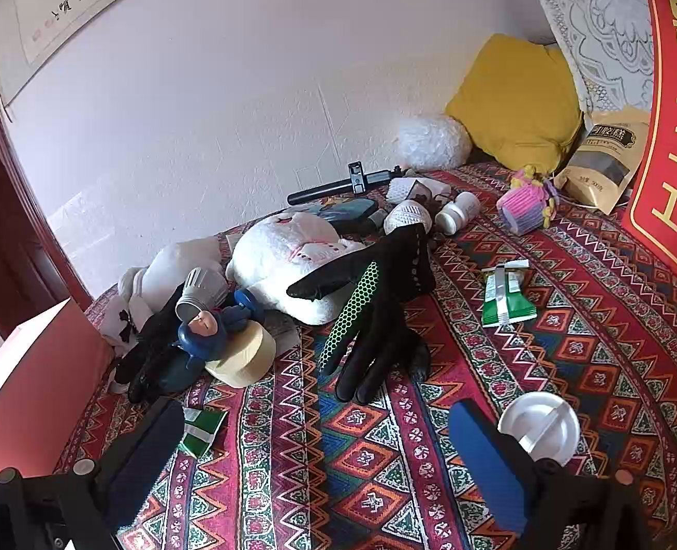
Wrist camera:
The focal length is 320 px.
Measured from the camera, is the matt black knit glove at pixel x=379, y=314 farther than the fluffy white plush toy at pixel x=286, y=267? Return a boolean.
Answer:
False
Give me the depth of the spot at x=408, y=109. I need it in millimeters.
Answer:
Around 723 millimeters.
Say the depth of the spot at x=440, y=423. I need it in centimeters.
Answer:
Around 20.3 centimeters.
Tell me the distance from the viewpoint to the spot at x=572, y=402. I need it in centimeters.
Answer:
Around 17.6 centimeters.
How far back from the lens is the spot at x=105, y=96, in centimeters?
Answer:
Around 59.8 centimeters.
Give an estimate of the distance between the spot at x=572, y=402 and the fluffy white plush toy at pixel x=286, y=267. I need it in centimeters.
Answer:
Around 29.7 centimeters.
